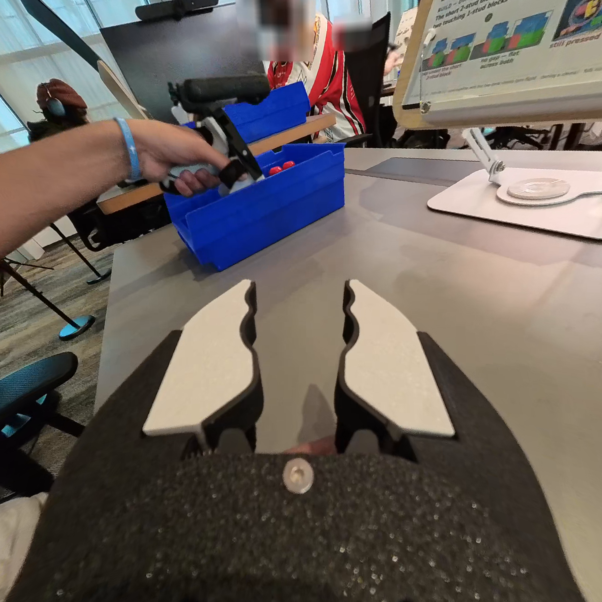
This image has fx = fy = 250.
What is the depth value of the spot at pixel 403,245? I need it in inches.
In this image, the depth of the spot at pixel 403,245 is roughly 13.1 in.
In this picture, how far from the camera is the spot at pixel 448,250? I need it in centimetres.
Along the camera's viewing axis, the spot at pixel 448,250 is 30.3 cm out.
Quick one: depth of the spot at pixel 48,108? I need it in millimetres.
The depth of the spot at pixel 48,108 is 1254 mm.
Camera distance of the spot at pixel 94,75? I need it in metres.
The spot at pixel 94,75 appears at a camera distance of 3.454 m.
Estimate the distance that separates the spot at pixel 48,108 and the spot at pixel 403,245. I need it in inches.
The 3D distance between the spot at pixel 48,108 and the spot at pixel 403,245 comes to 74.2 in.
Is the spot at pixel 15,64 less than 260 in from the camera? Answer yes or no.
yes
